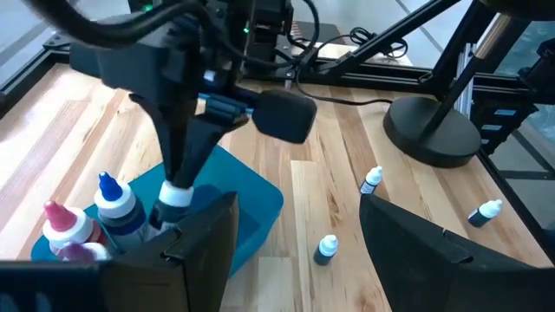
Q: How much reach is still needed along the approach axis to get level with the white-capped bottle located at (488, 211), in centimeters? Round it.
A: 20 cm.
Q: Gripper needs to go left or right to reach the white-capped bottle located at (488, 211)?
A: Right.
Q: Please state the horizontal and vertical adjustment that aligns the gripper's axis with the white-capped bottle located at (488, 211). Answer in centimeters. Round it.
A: Right: 25 cm, down: 12 cm.
